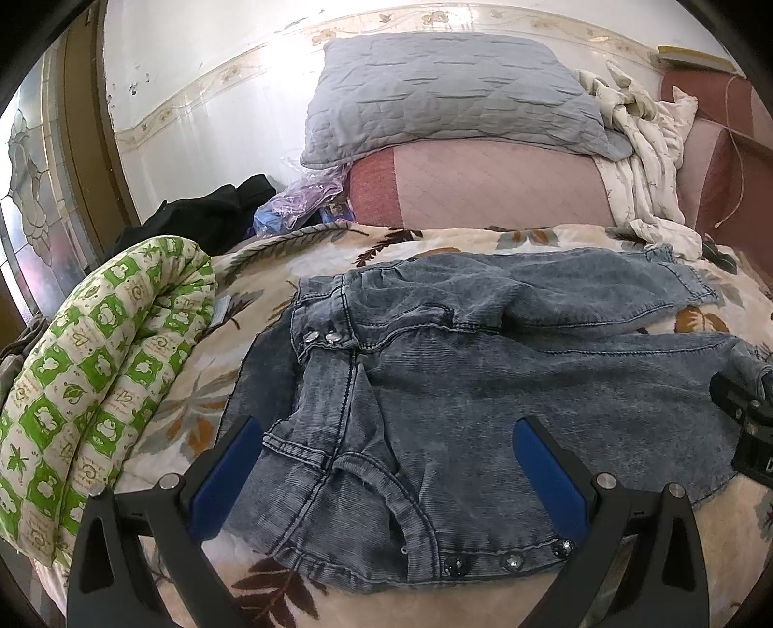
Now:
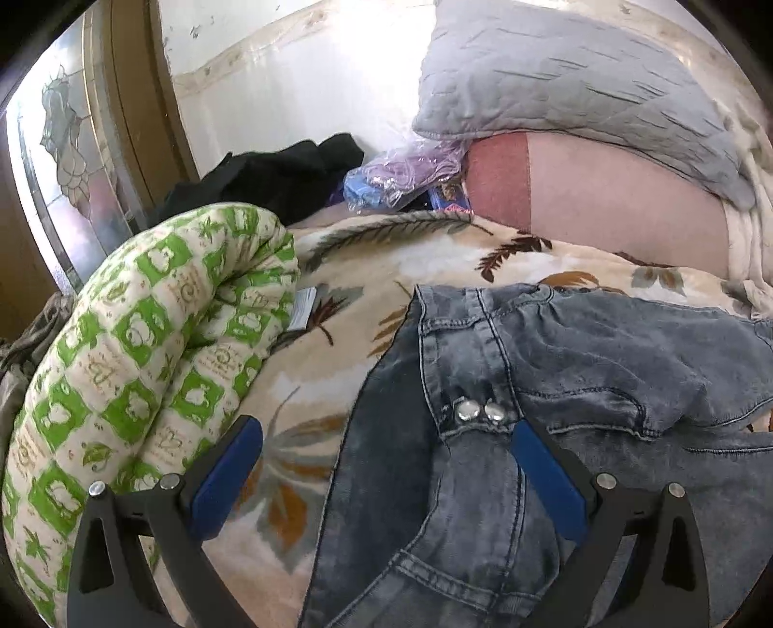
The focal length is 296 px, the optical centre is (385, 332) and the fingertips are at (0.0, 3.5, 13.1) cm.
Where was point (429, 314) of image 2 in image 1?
[302, 293]
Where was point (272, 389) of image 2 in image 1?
[197, 363]
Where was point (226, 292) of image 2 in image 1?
[163, 300]
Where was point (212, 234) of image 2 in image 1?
[152, 254]
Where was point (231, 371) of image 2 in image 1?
[167, 351]
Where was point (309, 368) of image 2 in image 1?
[223, 345]
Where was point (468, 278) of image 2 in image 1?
[344, 269]
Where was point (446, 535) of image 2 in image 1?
[296, 418]
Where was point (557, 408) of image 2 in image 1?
[385, 330]
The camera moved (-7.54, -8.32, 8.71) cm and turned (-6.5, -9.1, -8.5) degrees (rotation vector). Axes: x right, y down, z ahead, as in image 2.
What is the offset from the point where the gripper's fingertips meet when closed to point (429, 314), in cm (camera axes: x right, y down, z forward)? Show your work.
Match in image 1: (302, 293)
Lens distortion: small
Without the rotation = (302, 293) rotated by (6.5, 9.1, 8.5) degrees = (359, 251)
Disparity in x = 359 - 429 = -70 px
Pixels from centre = 359 - 385 = -26 px
Depth = (focal length * move right - pixels from centre * move ahead) / disparity = (296 * (-7.54) - (-26) * 8.71) / (-70) = (-2231.84 - (-226.46)) / (-70) = -2005.38 / (-70) = 28.6 cm
Right of the camera = (x - centre x) * depth / focal length = (429 - 385) * 28.6 / 296 = 4.3 cm
Down from the camera = (y - centre y) * depth / focal length = (314 - 332) * 28.6 / 296 = -1.7 cm
Offset = (right, down, depth) - fingertips = (4.3, -1.7, 28.6) - (0.0, 3.5, 13.1) = (4.3, -5.2, 15.5) cm
Would the fingertips close on that exact spot? no
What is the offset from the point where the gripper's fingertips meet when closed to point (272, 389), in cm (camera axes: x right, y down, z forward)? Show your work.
Match in image 1: (197, 363)
Lens distortion: large, but it has little effect on this depth
Without the rotation = (197, 363) rotated by (6.5, 9.1, 8.5) degrees = (257, 306)
Disparity in y = 306 - 389 = -83 px
Pixels from centre = 306 - 332 = -26 px
Depth = (focal length * move down - pixels from centre * move ahead) / disparity = (296 * (-8.32) - (-26) * 8.71) / (-83) = (-2462.72 - (-226.46)) / (-83) = -2236.26 / (-83) = 26.9 cm
Right of the camera ~ -11.0 cm
Down from the camera ~ 5.5 cm
Offset = (right, down, depth) - fingertips = (-11.0, 5.5, 26.9) - (0.0, 3.5, 13.1) = (-11.0, 2.0, 13.8) cm
Would the fingertips close on that exact spot? no
